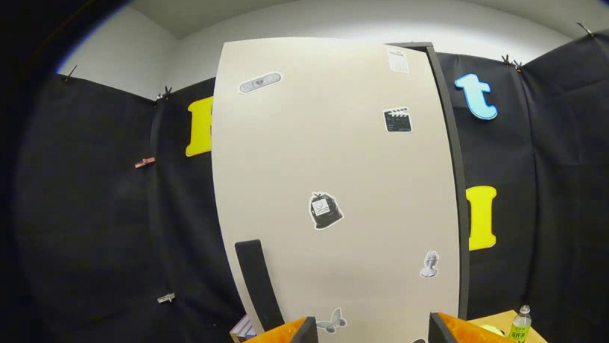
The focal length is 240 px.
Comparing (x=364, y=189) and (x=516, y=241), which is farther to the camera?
(x=516, y=241)

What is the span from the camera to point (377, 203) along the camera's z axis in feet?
1.080

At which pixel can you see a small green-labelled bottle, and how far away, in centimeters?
(521, 325), 34.8 centimeters

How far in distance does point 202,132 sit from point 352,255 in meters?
0.973

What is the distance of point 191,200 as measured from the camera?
99.1 cm

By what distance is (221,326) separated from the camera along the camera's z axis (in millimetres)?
846

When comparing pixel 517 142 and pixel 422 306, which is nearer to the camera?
pixel 422 306

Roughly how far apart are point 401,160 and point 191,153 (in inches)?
37.91

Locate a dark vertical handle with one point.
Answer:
[259,284]

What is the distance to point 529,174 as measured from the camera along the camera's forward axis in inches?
29.58

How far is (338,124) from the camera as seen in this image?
33.7 centimetres

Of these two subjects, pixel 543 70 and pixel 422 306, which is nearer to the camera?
pixel 422 306

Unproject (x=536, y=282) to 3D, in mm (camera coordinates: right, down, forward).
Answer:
(1077, 568, 642)

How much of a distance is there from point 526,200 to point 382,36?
1.122m

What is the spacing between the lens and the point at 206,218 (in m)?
0.964

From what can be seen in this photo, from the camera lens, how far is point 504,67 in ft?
2.676

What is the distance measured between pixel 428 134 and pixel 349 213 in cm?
20.4

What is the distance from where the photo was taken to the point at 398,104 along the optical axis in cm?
36.4

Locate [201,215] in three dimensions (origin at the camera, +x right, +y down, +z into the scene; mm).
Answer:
(-448, 189, 970)
